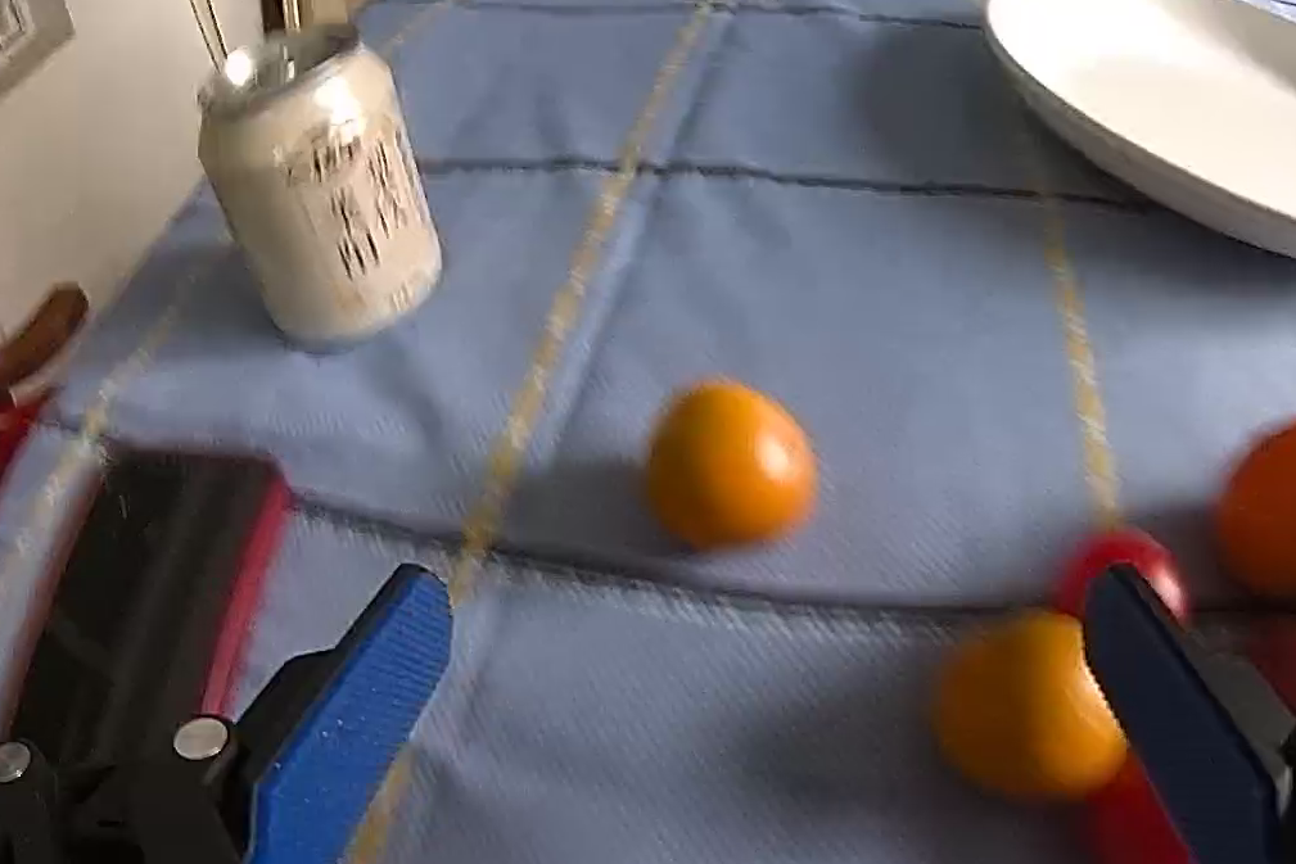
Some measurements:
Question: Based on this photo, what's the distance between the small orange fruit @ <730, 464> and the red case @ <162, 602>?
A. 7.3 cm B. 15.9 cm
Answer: B.

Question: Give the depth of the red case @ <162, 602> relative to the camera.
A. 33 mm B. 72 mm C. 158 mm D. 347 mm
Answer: C.

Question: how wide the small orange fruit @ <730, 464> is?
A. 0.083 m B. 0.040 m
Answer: B.

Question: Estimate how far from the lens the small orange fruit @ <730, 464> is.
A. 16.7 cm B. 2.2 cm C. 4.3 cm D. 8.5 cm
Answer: A.

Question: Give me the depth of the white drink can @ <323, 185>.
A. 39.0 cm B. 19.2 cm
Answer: B.

